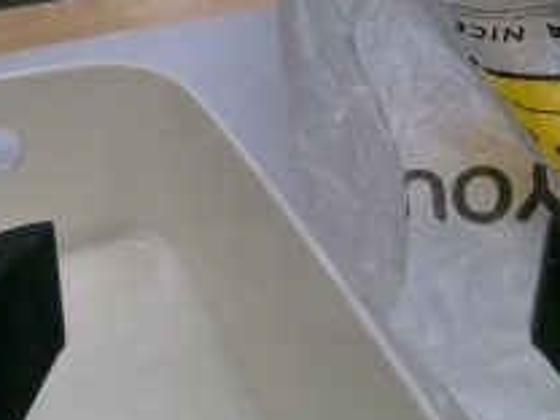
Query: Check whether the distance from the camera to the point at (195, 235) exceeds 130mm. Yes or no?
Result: yes
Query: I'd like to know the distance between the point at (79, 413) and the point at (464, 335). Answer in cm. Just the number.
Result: 16.7
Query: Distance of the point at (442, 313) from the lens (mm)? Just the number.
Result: 271
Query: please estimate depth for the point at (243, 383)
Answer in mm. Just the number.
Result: 228
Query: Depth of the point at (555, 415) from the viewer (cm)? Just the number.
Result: 24.6
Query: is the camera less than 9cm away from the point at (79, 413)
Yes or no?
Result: no
